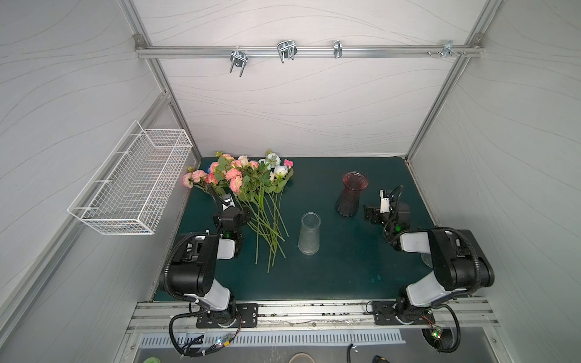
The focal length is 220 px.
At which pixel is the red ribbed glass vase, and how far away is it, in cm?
(348, 207), 95.0 cm
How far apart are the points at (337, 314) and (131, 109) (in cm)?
101.1
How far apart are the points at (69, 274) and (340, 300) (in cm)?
78.2
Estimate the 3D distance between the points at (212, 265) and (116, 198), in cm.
40.6
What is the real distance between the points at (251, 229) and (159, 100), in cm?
65.5
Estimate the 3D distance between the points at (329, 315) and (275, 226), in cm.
38.9
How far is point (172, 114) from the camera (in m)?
1.02
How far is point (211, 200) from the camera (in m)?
0.69
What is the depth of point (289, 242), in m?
0.92
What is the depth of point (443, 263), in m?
0.48
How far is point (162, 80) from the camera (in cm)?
90.5
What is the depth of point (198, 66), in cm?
89.1
